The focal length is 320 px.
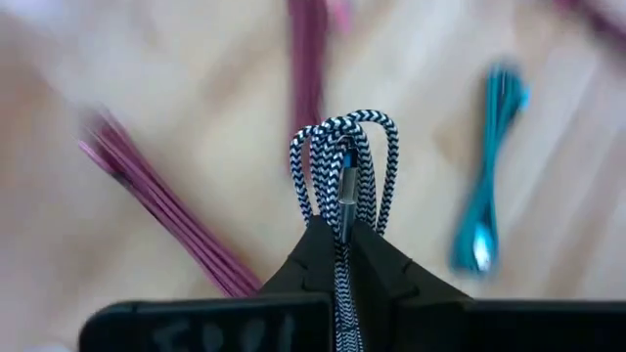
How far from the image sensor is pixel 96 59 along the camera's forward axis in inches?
8.85

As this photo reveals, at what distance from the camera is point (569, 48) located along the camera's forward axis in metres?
0.294

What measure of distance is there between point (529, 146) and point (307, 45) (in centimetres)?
20.9

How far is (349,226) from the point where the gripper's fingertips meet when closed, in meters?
0.010

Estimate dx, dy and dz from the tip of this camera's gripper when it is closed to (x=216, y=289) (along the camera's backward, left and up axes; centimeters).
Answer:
(-10.9, 7.9, -5.6)

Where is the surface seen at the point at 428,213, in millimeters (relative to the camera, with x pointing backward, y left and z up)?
(-251, -90, -26)

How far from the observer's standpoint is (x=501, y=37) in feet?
0.930

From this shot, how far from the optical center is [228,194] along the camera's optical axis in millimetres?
228

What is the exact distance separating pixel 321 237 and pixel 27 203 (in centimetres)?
22.3

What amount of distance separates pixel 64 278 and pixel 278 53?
21.6 centimetres

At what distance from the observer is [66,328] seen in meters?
0.200

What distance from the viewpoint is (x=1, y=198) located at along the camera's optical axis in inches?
8.02

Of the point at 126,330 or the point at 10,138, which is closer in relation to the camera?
the point at 126,330

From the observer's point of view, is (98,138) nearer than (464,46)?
Yes

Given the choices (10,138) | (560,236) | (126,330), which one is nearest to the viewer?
(126,330)

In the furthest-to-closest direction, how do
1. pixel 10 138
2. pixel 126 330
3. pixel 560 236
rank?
pixel 560 236
pixel 10 138
pixel 126 330

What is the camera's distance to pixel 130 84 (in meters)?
0.226

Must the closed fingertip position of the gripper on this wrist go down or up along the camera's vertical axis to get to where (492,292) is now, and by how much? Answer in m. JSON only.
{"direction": "down", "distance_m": 0.070}

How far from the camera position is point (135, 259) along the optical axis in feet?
0.696

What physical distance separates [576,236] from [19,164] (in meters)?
0.430

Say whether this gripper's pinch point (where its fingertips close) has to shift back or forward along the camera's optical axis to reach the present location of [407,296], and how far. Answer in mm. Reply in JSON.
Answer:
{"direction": "back", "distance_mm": 51}

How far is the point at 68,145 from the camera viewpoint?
214 millimetres

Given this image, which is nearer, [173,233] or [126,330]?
[126,330]

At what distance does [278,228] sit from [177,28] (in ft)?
0.551

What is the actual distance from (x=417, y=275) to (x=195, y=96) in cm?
21.5

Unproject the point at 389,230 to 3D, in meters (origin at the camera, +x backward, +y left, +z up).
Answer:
(-0.244, -0.057, -0.038)

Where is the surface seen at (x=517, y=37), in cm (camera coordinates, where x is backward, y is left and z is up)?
(-28.6, -18.5, 13.1)
